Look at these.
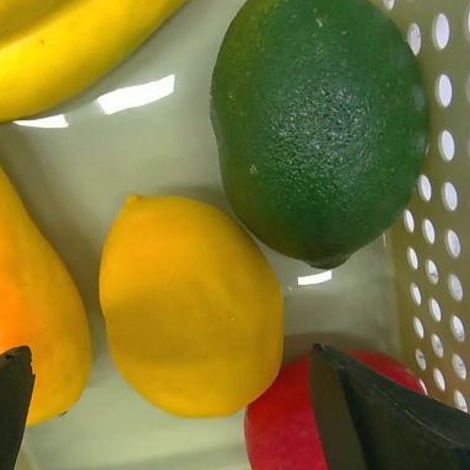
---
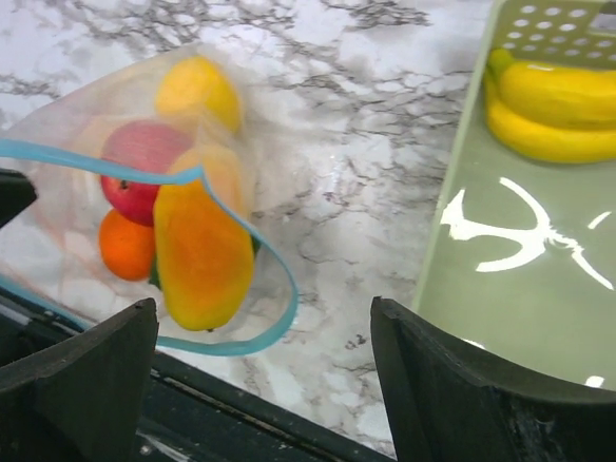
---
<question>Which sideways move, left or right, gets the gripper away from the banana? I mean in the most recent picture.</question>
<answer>left</answer>
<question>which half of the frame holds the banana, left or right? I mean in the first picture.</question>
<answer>left</answer>
